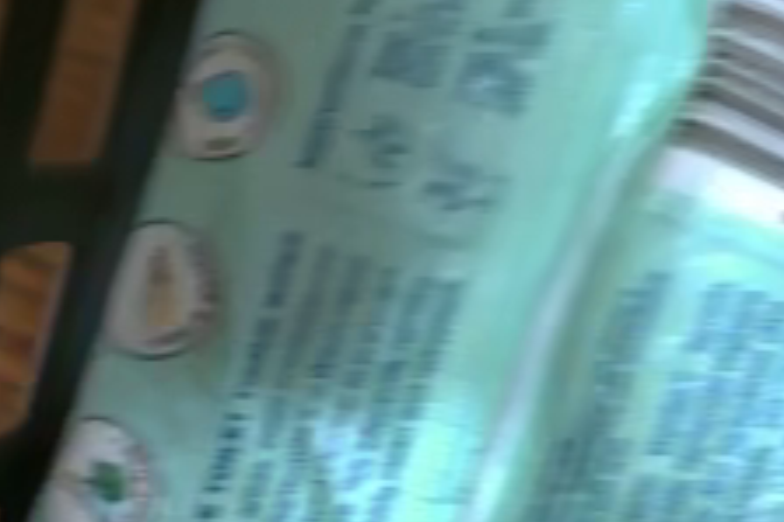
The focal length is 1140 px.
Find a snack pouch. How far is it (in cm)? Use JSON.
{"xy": [453, 8], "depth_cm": 10.1}
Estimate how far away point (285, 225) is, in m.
0.10
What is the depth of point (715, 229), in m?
0.09
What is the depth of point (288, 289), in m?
0.10
